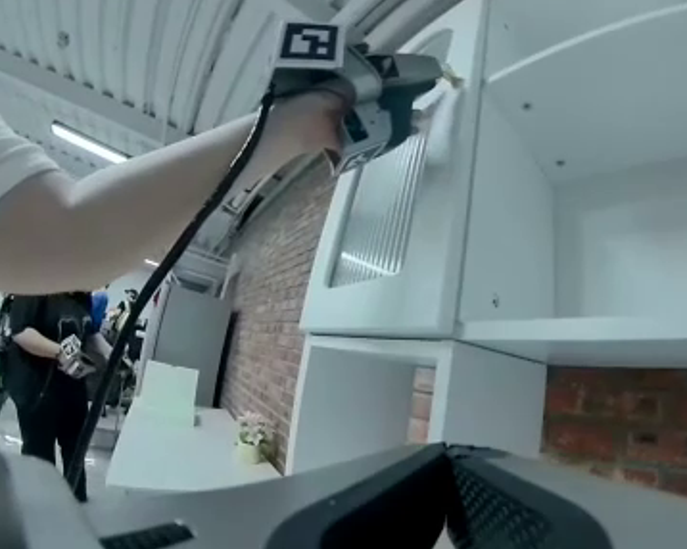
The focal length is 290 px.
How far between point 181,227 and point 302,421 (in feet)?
1.023

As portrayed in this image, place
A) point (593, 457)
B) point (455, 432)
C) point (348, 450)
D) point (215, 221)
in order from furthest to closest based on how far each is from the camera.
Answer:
point (215, 221) → point (348, 450) → point (593, 457) → point (455, 432)

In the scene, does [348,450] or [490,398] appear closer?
[490,398]

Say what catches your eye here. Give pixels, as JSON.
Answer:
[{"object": "person", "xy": [47, 361]}]

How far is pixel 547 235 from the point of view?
0.369 metres

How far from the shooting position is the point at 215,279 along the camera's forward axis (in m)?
3.416

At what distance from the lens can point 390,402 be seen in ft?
1.660

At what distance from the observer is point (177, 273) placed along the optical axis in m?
3.295

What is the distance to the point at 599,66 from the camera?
8.24 inches

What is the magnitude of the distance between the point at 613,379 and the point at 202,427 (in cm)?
185.7

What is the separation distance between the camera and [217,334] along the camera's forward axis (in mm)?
2328

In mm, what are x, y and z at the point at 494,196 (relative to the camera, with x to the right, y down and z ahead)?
(158, -89, 282)

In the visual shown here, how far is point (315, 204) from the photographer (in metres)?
1.683

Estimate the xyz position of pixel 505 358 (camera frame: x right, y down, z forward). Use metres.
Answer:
(0.166, 0.088, 0.261)

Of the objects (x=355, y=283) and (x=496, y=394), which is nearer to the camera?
(x=496, y=394)

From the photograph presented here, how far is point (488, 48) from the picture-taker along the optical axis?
34.3 cm

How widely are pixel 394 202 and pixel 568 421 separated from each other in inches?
17.05

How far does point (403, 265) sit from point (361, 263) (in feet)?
0.355
